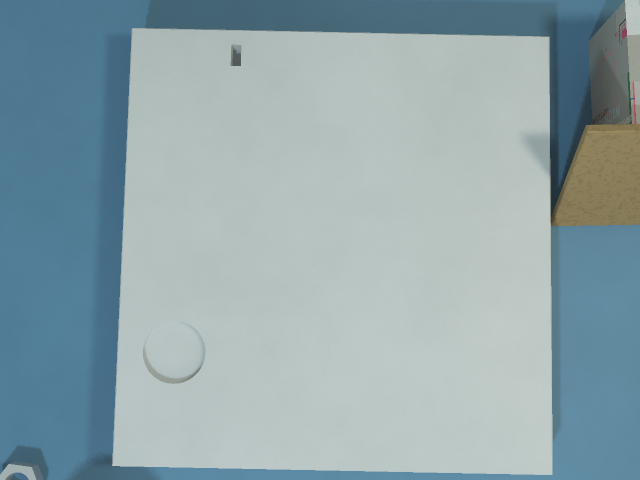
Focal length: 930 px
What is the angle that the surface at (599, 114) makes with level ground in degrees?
90
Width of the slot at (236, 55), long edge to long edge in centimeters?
0.5
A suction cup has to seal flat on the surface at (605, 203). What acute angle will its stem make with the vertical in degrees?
65
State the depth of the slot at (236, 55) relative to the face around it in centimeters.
0.9
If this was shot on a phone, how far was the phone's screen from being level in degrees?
7
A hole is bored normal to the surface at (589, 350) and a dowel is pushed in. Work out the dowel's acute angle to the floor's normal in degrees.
0
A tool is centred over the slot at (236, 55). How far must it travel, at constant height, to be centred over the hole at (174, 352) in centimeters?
14.5
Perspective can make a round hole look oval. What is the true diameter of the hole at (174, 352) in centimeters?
2.9
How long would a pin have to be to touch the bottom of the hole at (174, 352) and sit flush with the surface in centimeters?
0.3
